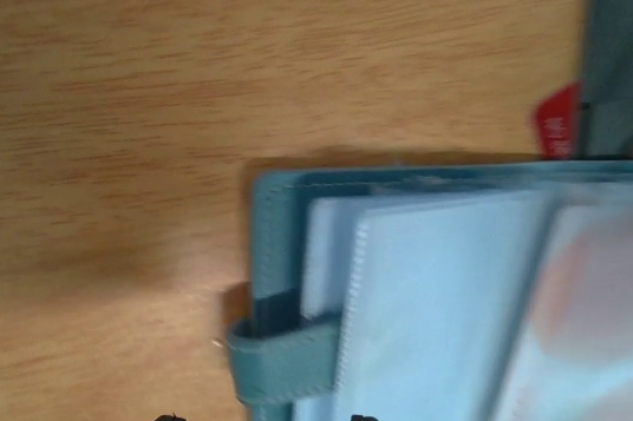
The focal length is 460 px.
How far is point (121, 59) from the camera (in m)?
0.094
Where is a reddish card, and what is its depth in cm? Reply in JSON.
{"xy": [555, 113], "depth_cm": 11.9}
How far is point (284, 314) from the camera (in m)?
0.122
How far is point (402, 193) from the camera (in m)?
0.109
